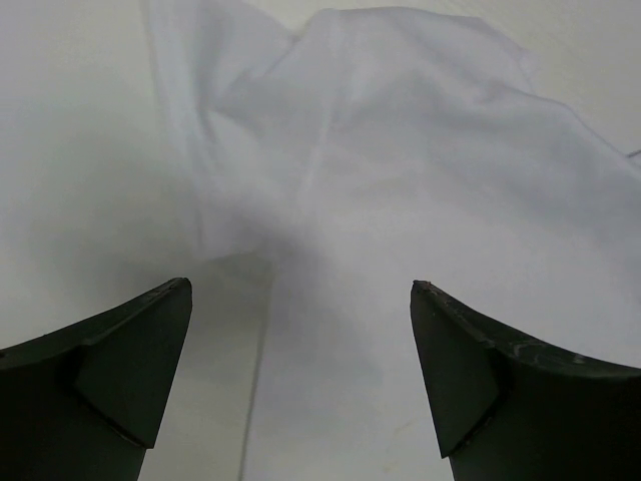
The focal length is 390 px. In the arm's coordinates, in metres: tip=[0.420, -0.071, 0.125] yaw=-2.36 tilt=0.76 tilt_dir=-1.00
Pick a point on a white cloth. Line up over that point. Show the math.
White cloth: at (379, 149)
Going straight down, the gripper lands at: (274, 246)
Offset right in the picture ≈ 0.068 m
Offset up in the picture ≈ 0.062 m
Picture right, in the arm's axes = (cos(yaw), sin(yaw)) = (cos(-2.36), sin(-2.36)) = (-0.710, -0.704)
Picture up, in the arm's axes = (-sin(yaw), cos(yaw)) = (0.704, -0.710)
Move = offset right × picture right + offset up × picture up = 0.068 × (-0.710, -0.704) + 0.062 × (0.704, -0.710) = (-0.005, -0.092) m
Goal = tip + move = (0.420, -0.071) + (-0.005, -0.092) = (0.415, -0.163) m
Length of the move = √((-0.005)² + (-0.092)²) = 0.092 m
Lined up before the move (within 0.02 m)? 0.092 ≥ 0.02, so no
